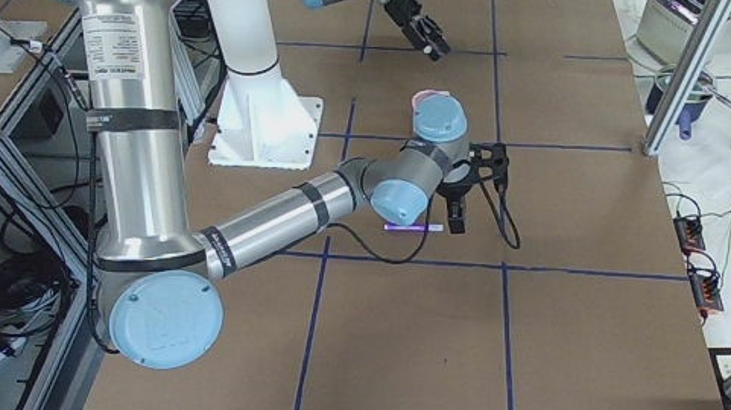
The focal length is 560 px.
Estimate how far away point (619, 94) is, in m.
1.581
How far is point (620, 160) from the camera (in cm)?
143.8
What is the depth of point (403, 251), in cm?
126.2
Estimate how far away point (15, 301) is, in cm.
198.2
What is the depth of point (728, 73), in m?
1.818
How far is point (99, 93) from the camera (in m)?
0.580
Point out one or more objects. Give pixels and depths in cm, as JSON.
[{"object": "silver toaster", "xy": [672, 9], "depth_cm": 175.2}, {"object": "orange black connector strip", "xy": [707, 286], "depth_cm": 128.1}]
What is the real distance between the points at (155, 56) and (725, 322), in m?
1.258
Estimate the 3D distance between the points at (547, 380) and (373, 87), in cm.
97.3
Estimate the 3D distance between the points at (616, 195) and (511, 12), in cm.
83.6
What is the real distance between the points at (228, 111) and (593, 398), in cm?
110.2
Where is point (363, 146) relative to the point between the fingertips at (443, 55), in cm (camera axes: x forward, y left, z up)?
9.9, 19.8, -19.8
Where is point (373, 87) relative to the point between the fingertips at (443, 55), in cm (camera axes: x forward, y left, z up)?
24.1, 18.0, 0.4
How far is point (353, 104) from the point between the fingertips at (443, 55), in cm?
31.3
